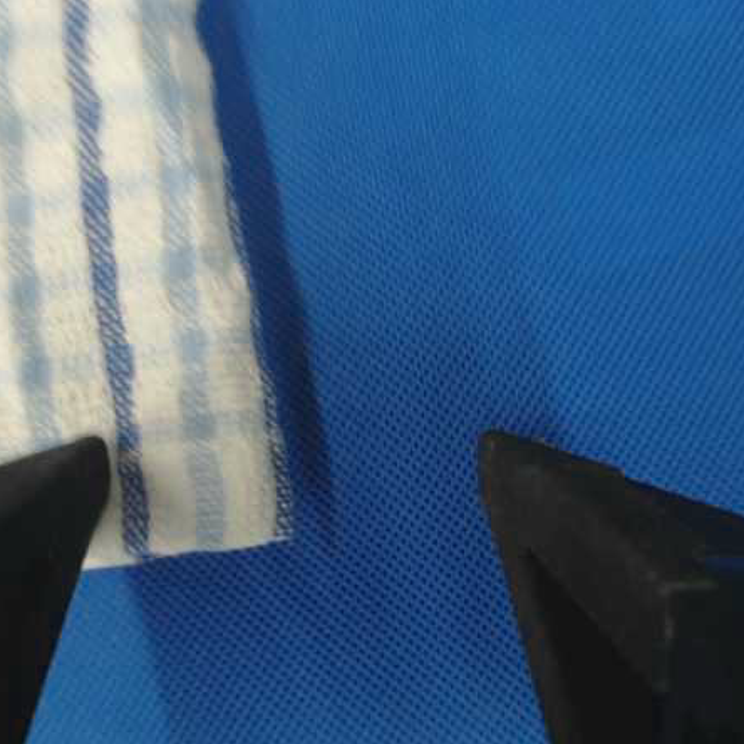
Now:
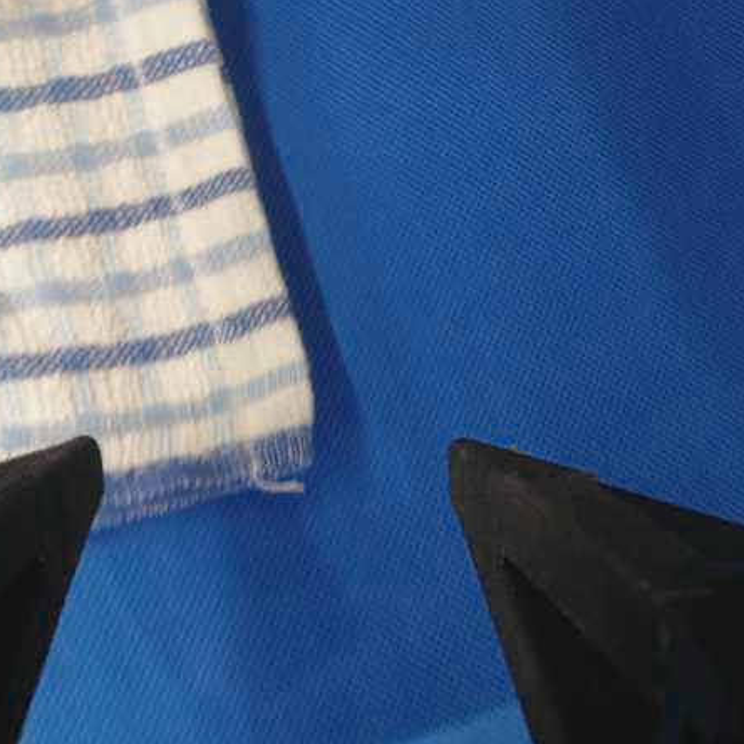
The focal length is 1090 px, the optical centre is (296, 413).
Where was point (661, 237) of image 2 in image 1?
out of view
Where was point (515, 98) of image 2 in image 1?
out of view
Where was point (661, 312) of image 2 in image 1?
out of view
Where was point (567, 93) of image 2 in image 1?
out of view
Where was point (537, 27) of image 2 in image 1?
out of view
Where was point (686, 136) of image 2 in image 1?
out of view
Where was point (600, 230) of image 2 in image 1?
out of view
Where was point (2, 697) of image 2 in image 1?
on the gripper
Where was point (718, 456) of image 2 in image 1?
out of view
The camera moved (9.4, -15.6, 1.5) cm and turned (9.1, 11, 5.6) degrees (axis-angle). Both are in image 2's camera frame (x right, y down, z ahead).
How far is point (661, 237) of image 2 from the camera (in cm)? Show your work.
In image 1: out of view, so can't triangulate
Estimated depth ≈ 23.2 cm
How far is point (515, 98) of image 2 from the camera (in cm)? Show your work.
In image 1: out of view, so can't triangulate
Estimated depth ≈ 23.5 cm
